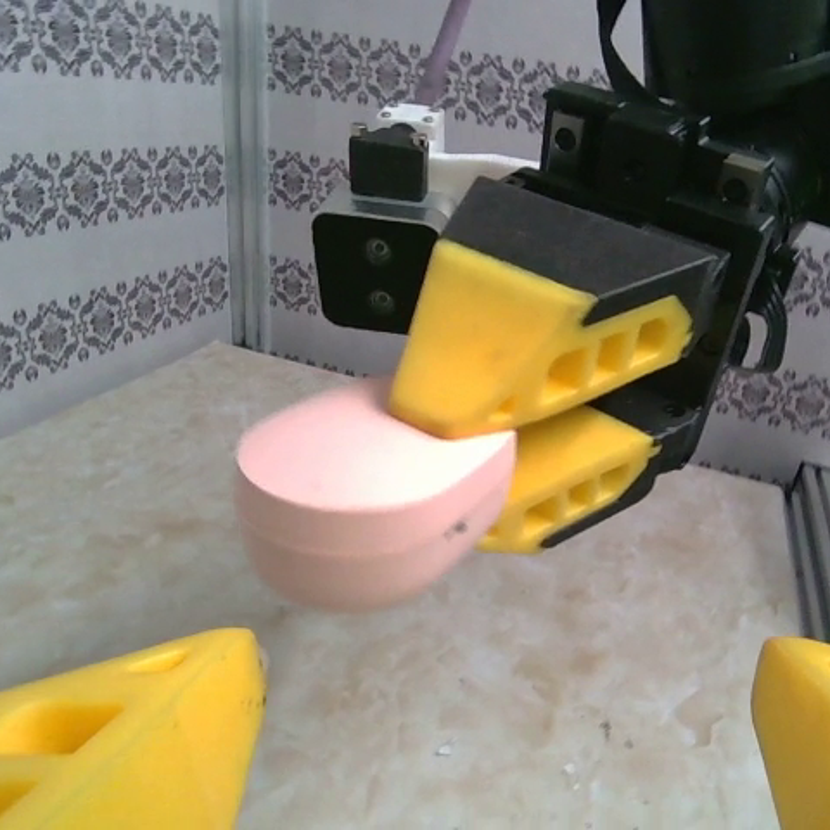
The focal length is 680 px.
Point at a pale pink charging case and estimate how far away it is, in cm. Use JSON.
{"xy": [360, 509], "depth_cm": 10.1}
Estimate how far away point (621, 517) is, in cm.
63.3
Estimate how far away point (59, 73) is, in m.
0.60
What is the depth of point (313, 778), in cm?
36.3
